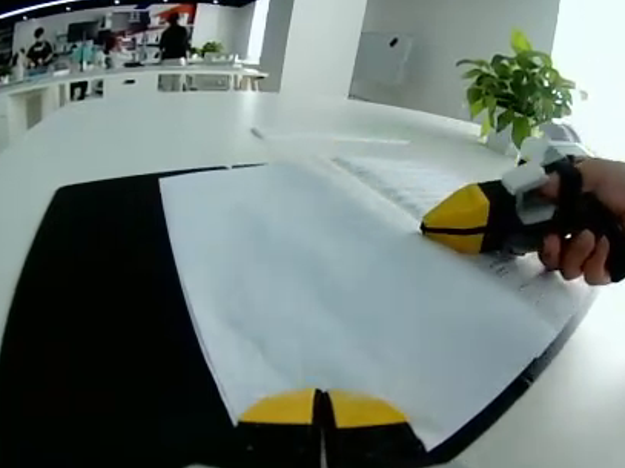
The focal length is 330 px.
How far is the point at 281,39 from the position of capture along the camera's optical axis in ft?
8.125

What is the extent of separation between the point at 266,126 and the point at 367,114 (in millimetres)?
422

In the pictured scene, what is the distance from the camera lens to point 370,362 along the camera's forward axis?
137 millimetres

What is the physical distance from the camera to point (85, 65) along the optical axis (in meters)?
3.722

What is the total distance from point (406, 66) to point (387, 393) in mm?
3496

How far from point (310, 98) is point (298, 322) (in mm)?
924

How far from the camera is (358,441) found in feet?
0.228

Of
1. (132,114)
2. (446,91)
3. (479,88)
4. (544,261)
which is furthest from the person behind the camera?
(446,91)

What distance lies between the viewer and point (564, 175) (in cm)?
18.0

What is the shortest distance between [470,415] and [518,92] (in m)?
0.856

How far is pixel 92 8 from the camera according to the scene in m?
4.011

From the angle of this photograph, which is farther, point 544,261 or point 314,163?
point 314,163

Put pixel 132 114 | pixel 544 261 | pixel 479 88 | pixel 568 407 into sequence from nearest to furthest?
pixel 568 407, pixel 544 261, pixel 132 114, pixel 479 88

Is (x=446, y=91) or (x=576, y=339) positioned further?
(x=446, y=91)

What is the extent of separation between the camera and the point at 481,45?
221.8cm

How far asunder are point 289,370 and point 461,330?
3.74 inches

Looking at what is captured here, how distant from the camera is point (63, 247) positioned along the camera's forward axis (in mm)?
175

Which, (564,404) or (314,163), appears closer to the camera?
(564,404)

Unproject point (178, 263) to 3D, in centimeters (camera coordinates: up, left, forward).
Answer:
(-1.7, 8.0, 18.3)

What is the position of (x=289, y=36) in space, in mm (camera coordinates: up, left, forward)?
(1694, 208, 2390)

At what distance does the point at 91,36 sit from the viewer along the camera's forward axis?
359.7cm

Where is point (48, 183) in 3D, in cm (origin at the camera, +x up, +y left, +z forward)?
(5.5, 27.8, 25.2)

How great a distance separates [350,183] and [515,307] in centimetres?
18.8
